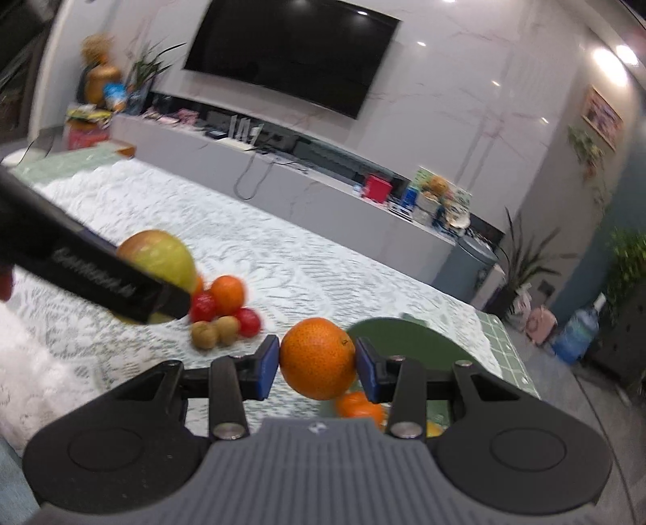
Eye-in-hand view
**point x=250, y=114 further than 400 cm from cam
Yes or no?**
No.

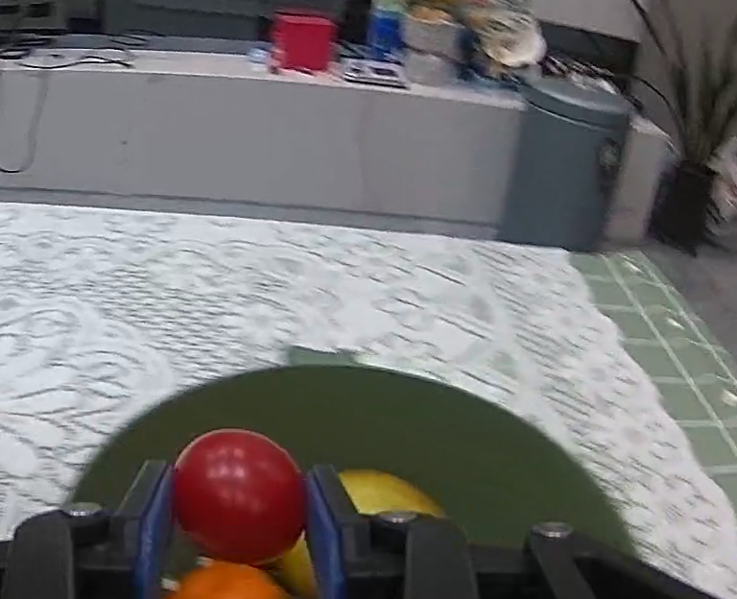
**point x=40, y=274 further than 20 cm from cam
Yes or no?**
Yes.

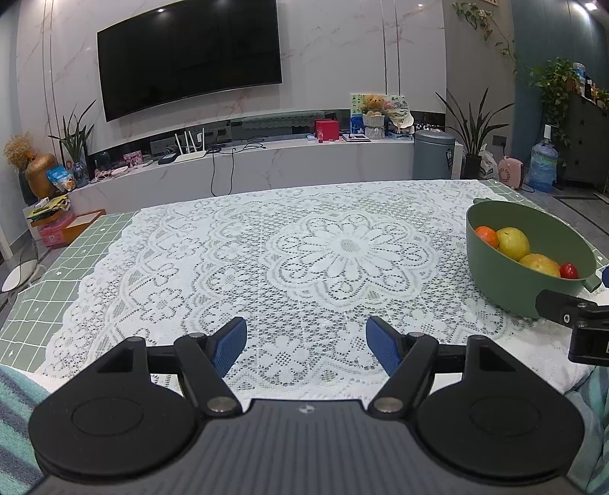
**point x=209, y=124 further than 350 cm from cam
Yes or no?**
No.

